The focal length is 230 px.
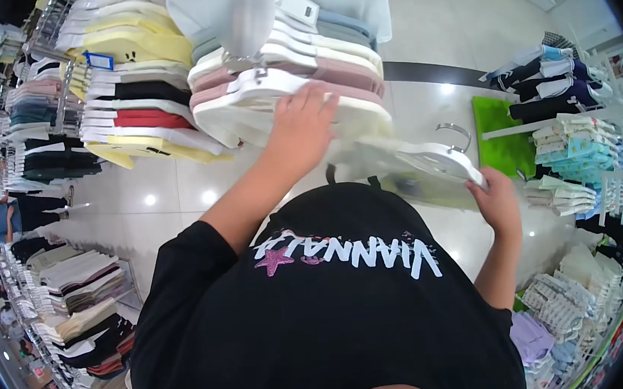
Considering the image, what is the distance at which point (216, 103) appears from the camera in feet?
1.428

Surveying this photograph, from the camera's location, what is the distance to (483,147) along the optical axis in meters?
1.291

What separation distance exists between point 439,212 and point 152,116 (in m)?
1.728

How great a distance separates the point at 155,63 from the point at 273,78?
1.445 feet

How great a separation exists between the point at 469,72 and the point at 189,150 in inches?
82.36

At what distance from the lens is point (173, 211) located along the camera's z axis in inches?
70.54

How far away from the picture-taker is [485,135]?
1.239 meters

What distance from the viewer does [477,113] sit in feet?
4.408

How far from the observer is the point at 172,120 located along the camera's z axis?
0.516 metres

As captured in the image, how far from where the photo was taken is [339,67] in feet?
1.369

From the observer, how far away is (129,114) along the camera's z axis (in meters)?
0.461

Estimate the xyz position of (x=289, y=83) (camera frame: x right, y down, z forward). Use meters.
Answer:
(-0.037, -0.189, 0.362)

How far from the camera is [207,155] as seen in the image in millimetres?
707

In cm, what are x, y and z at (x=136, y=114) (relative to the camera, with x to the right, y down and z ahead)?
(-46.7, -21.2, 46.6)

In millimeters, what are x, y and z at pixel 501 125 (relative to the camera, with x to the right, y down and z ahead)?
(1531, -536, 1339)
